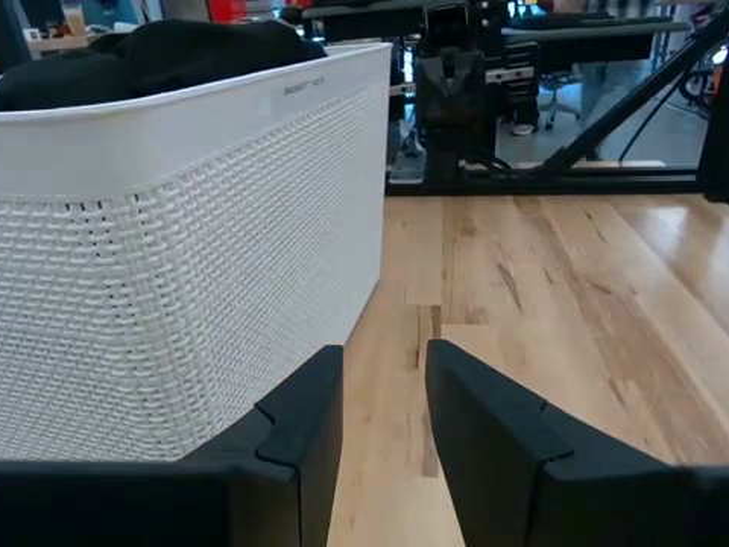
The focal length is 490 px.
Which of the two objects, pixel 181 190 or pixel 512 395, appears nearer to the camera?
pixel 512 395

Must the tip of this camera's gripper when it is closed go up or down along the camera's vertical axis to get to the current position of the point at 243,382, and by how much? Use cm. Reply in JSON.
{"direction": "down", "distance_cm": 3.2}

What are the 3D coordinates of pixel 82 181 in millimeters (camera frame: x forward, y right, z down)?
(138, -81, -26)

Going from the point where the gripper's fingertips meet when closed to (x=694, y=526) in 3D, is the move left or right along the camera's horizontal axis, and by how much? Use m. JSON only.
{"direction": "right", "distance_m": 0.018}

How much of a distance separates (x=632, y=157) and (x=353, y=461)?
0.743 meters

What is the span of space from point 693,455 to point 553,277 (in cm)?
23.4

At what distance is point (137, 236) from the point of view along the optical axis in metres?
0.152

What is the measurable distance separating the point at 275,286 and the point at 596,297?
1.116ft

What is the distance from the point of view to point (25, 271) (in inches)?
6.29

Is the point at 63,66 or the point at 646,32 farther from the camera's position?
the point at 646,32

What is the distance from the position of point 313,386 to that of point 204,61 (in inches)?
9.32

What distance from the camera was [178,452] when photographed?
199mm

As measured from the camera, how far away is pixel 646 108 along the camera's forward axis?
0.726 m

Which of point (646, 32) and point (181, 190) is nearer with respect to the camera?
point (181, 190)

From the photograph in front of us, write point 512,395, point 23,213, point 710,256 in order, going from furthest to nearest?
point 710,256 > point 23,213 > point 512,395

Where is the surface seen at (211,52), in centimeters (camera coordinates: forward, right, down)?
(26.4, -8.3, -12.0)

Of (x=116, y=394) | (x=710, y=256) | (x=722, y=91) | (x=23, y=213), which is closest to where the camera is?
(x=23, y=213)

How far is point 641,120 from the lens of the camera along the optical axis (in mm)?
758

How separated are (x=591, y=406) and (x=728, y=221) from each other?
16.58 inches

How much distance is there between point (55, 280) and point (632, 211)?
2.222 feet

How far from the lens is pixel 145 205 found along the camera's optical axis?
150 millimetres

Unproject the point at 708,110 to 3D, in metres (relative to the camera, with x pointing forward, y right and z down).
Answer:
(0.688, 0.472, -0.224)

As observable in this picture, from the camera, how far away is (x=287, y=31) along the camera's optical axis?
0.965ft

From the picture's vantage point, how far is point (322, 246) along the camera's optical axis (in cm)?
32.3

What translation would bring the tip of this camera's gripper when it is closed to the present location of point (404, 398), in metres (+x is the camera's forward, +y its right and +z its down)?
(0.248, 0.023, 0.071)

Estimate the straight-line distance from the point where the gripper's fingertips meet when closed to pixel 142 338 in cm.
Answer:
10.4

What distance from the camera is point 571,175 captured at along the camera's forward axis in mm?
763
